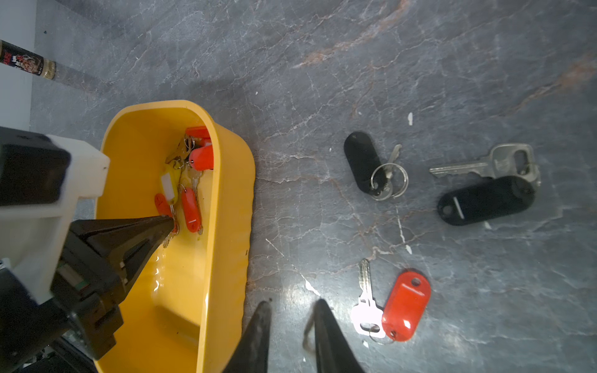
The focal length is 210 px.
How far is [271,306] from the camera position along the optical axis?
0.657ft

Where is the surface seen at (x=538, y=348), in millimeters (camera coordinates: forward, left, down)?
(124, -146, 90)

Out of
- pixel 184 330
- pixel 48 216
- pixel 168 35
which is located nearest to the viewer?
pixel 48 216

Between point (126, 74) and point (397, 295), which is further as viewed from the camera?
point (126, 74)

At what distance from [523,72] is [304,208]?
0.555ft

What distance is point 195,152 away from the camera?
22.1 cm

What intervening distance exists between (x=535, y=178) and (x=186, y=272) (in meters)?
0.314

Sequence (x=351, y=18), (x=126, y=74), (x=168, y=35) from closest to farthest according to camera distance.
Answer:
(x=351, y=18) < (x=168, y=35) < (x=126, y=74)

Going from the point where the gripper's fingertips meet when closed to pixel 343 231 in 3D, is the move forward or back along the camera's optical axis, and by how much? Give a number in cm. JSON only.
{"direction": "forward", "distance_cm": 7.9}

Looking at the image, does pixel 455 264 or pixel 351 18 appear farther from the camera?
pixel 351 18

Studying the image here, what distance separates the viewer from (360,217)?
0.554 feet

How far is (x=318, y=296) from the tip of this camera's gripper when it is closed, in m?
0.097

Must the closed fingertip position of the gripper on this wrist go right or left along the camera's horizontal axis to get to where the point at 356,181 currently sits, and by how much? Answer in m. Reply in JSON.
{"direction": "right", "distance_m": 0.051}

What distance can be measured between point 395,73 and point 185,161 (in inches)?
8.94

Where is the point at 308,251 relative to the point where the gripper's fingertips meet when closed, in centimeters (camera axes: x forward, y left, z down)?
(9.1, -1.4, 0.5)

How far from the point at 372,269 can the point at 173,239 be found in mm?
229

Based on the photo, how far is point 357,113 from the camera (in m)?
0.172

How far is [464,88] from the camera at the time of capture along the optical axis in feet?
0.468

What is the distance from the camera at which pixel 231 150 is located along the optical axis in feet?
0.530

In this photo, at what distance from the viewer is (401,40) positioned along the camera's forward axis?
16.0 centimetres

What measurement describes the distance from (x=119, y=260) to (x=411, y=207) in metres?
0.230

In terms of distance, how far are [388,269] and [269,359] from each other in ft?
0.461

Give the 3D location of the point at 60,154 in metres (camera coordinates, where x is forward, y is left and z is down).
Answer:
(0.113, 0.126, -0.016)

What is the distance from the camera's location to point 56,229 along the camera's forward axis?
0.400 ft

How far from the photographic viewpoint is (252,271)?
0.210 m

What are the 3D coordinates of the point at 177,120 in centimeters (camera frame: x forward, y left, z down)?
(20.9, 11.4, -6.0)

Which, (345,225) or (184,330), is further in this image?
(184,330)
